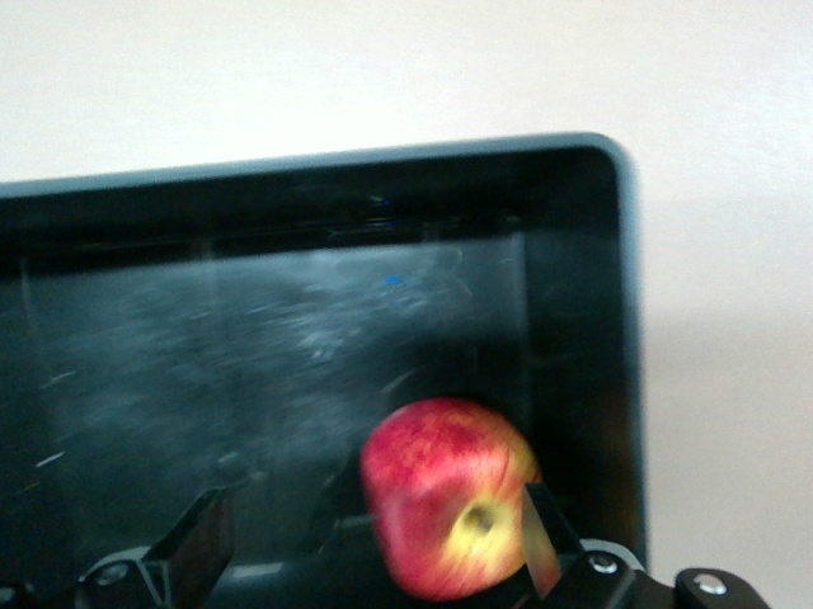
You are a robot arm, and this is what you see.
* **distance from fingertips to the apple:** 3.0 cm
